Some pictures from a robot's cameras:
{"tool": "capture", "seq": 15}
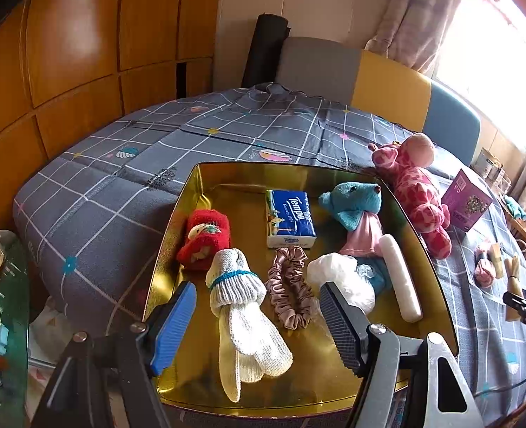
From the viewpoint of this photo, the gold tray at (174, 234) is 21 centimetres away.
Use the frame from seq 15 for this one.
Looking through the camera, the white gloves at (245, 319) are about 14 centimetres away.
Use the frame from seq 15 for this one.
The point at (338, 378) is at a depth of 14 centimetres.
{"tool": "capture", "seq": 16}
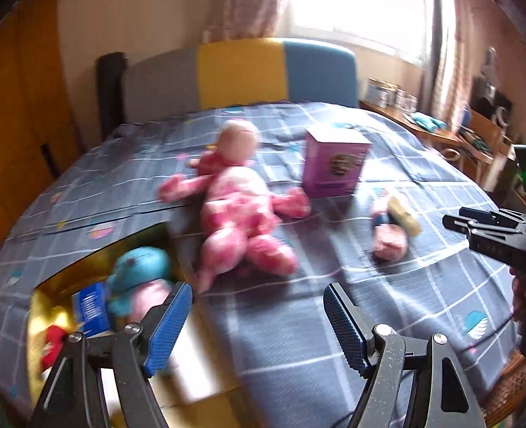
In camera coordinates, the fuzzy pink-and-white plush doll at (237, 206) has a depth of 25 centimetres.
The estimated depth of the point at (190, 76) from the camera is 75 centimetres.
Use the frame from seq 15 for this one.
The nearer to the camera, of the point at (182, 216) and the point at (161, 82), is the point at (182, 216).
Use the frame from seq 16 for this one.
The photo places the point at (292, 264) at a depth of 24 centimetres.
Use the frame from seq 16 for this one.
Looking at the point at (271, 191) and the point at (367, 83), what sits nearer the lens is the point at (271, 191).
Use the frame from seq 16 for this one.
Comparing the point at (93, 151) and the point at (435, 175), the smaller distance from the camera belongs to the point at (435, 175).
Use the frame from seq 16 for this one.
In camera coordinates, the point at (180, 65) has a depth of 73 centimetres.
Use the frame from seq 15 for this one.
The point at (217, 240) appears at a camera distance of 19 centimetres.
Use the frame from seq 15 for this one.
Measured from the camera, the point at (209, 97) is 70 centimetres away.
